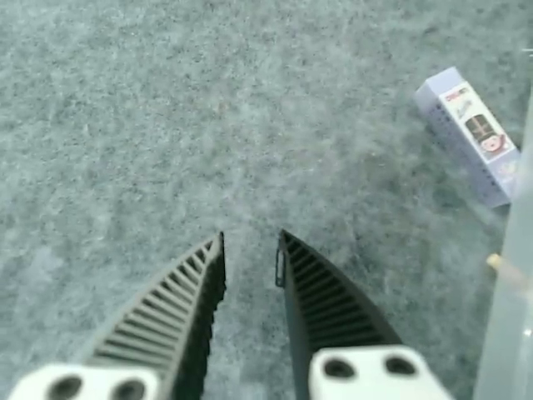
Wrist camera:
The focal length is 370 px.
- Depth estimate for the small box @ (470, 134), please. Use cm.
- Its depth is about 16.1 centimetres.
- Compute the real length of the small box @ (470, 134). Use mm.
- 61 millimetres end to end.
